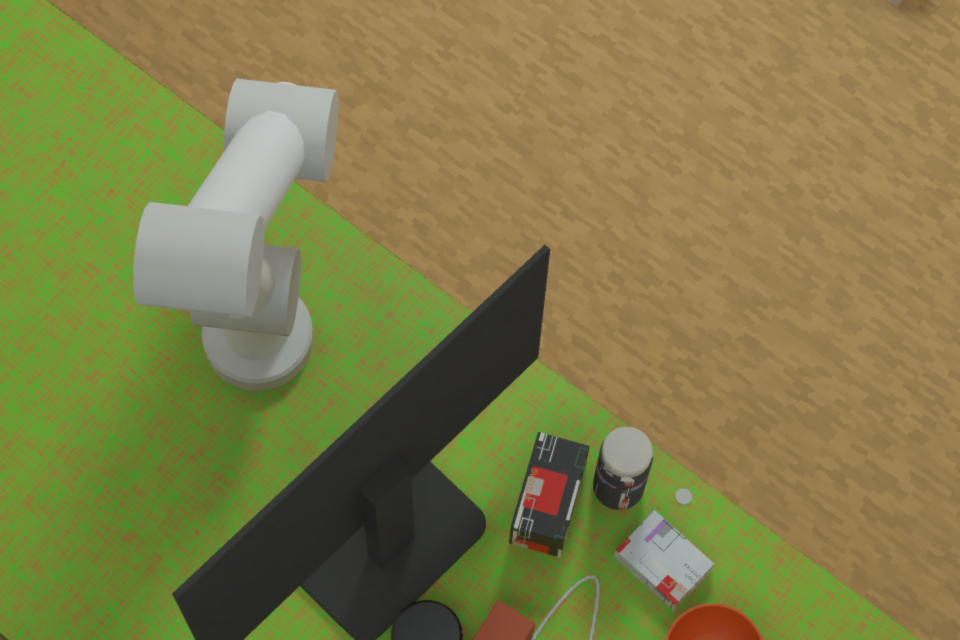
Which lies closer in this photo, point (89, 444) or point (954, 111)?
point (89, 444)

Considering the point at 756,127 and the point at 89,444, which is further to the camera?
the point at 756,127

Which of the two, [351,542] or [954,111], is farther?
[954,111]

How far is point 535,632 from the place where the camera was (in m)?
2.508

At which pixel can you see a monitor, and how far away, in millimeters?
(377, 489), 2282 millimeters

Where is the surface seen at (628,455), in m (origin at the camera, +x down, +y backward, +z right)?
(0.157, -2.443, 0.172)

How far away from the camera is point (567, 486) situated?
98.47 inches

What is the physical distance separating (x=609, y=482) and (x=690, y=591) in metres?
0.173

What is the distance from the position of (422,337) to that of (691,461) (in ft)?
2.756

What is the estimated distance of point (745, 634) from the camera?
8.173ft

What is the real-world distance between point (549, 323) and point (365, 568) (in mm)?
988

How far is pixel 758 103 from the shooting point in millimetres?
3590

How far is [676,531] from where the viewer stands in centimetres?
252.8

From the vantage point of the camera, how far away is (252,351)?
2.568 metres

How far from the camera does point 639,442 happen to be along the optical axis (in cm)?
244.9

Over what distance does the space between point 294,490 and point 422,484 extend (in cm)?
48.5

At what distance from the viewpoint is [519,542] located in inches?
99.74

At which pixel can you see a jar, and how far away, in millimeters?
(622, 468), 2437 millimeters

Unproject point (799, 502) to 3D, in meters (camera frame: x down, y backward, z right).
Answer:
(0.289, -3.330, 0.506)
